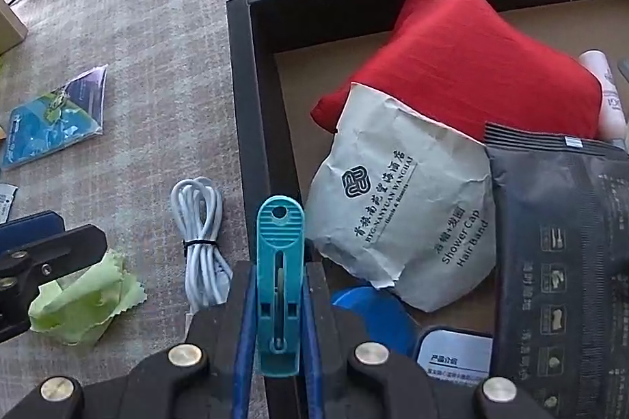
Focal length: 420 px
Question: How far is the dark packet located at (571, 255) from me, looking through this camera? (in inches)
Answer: 5 inches

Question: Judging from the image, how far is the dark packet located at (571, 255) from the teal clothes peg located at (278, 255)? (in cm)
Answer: 11 centimeters

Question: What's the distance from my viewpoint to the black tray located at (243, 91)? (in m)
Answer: 0.19 meters

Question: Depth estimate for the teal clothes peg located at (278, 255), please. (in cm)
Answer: 11 centimeters

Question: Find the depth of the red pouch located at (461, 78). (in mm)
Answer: 168 millimeters

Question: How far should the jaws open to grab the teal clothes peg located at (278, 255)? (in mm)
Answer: 12 millimeters

